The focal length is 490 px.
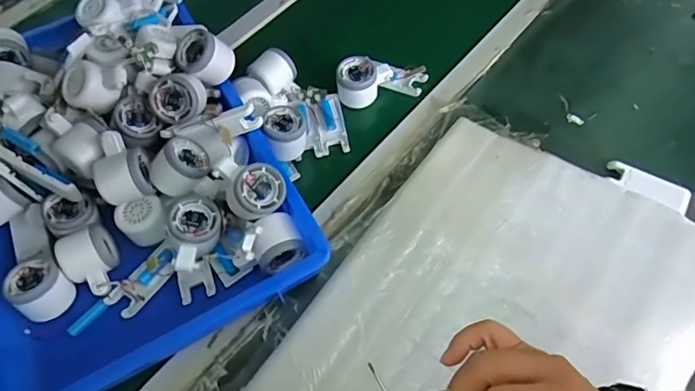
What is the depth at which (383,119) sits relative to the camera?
76.2 centimetres

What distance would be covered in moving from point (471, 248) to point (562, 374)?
318mm

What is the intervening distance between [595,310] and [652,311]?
0.060 metres

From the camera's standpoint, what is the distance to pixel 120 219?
1.944 feet

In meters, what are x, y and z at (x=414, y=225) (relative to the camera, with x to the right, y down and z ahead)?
(0.084, 0.037, 0.615)

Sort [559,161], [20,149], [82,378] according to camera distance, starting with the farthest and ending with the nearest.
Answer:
[559,161] > [20,149] > [82,378]

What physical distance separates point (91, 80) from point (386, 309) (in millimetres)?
447

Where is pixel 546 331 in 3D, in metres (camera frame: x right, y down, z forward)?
(0.220, 0.150, 0.545)

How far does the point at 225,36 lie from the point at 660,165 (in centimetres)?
68.6

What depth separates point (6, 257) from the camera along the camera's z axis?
0.592m

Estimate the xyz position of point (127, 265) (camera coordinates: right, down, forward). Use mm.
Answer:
(-273, 86, 614)

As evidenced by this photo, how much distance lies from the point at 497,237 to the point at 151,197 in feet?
1.391

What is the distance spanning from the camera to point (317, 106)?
0.710 m

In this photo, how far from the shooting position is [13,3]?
87.2cm

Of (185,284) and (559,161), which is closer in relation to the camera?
(185,284)

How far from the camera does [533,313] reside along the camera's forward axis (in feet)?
1.814

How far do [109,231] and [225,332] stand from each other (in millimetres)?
201

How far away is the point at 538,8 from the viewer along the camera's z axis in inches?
31.43

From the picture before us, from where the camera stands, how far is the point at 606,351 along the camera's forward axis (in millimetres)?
536

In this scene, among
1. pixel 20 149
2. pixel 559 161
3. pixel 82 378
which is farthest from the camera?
pixel 559 161

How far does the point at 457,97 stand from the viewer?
0.722 meters

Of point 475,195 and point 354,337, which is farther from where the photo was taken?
point 475,195
